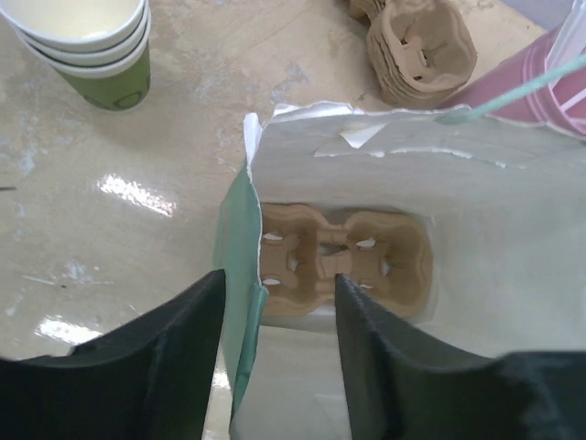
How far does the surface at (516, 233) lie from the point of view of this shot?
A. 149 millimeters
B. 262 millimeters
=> B
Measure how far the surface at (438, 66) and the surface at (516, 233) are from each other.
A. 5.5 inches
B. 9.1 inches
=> B
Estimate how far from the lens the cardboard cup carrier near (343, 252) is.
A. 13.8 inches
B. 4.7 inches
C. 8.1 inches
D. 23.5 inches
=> A
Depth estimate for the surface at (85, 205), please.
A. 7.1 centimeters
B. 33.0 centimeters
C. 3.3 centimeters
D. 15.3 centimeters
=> B
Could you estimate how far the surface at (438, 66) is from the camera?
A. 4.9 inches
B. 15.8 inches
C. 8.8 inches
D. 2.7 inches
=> B
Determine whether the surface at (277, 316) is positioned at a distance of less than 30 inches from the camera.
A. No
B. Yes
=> B
